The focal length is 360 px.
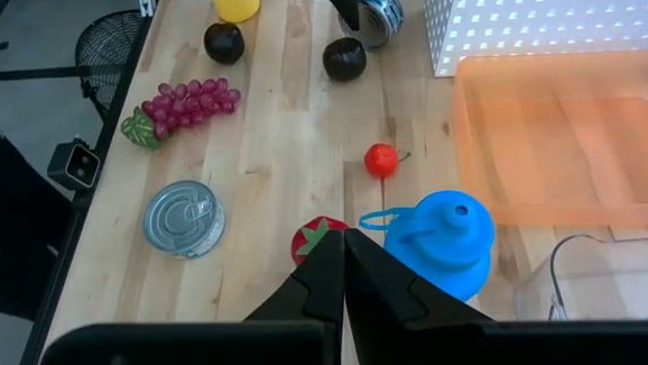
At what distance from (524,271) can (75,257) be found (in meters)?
0.497

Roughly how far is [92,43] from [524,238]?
1282mm

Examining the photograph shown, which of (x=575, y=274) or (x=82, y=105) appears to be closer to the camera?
(x=575, y=274)

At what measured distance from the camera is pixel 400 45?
1.735 feet

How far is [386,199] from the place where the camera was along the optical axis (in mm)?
419

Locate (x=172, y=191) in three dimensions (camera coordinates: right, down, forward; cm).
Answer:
(-17.3, 1.0, 41.1)

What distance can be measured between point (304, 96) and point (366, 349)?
44.8 centimetres

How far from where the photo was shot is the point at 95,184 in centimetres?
45.6

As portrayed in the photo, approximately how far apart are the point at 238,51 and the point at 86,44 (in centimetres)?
88.7

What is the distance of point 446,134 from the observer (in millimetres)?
453

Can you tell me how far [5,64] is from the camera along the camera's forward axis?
190.0 centimetres

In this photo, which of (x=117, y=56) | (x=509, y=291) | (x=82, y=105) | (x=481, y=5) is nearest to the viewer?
(x=509, y=291)

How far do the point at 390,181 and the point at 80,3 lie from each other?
97.49 inches

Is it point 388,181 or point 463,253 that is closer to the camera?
point 463,253

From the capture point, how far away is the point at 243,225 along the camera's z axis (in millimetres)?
419

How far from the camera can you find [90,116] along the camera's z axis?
1659mm

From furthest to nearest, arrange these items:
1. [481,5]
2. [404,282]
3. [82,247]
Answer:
[82,247] > [481,5] > [404,282]

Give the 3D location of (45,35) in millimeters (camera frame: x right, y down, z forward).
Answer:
(-1557, -820, 1988)

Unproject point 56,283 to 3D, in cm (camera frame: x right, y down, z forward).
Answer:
(-30.6, 11.6, 40.5)

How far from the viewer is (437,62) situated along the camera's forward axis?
473mm

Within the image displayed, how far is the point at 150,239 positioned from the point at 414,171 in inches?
12.00

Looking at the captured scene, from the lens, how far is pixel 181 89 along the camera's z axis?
47.6 cm

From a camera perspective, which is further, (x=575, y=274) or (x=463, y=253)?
(x=575, y=274)
